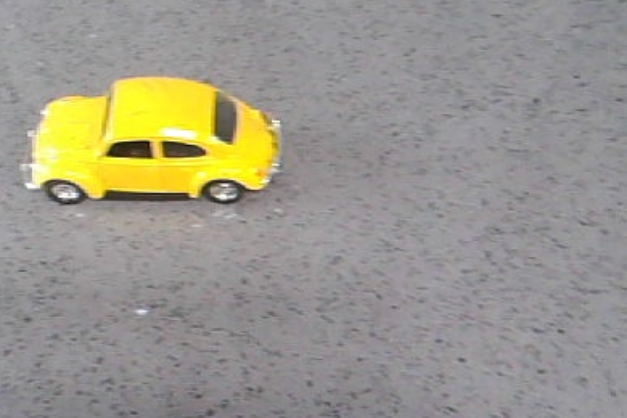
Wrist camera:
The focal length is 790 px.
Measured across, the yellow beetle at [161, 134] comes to 5 cm.
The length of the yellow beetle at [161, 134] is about 11 cm.
